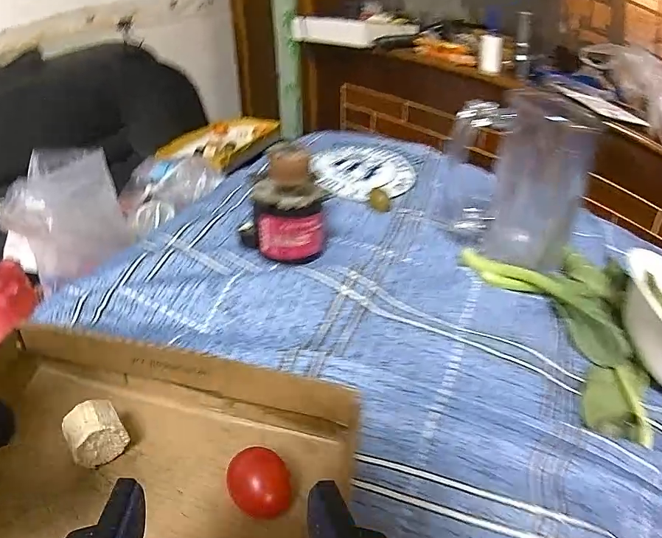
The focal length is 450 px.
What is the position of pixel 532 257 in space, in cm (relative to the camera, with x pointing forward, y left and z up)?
(35.7, -17.1, 1.7)

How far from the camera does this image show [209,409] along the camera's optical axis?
22.3 cm

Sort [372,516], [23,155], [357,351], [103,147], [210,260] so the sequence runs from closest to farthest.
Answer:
[372,516], [357,351], [210,260], [23,155], [103,147]

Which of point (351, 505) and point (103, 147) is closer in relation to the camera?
point (351, 505)

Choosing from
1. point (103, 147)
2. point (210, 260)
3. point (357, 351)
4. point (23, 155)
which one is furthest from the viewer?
point (103, 147)

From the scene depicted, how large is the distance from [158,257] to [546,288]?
0.30 m

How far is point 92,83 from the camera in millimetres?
934

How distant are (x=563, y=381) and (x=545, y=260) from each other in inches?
4.63

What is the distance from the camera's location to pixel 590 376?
0.908ft

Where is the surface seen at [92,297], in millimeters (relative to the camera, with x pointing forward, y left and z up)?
(284, 164, -15)

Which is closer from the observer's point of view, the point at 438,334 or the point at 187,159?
the point at 438,334

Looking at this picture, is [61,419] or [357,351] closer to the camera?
[61,419]

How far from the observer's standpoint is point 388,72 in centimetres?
97.9

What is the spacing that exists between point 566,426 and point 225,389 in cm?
20.3

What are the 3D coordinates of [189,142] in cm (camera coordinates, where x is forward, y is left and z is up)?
(107.8, 33.5, 33.0)

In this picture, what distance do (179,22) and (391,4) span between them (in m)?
0.66

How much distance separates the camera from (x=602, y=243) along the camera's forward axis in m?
0.43

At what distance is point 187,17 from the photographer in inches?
50.65

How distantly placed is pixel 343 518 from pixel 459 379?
186mm

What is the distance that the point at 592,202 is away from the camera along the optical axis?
766 millimetres

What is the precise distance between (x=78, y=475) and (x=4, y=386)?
3.09 inches

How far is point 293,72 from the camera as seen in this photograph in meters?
1.35

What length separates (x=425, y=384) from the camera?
256mm
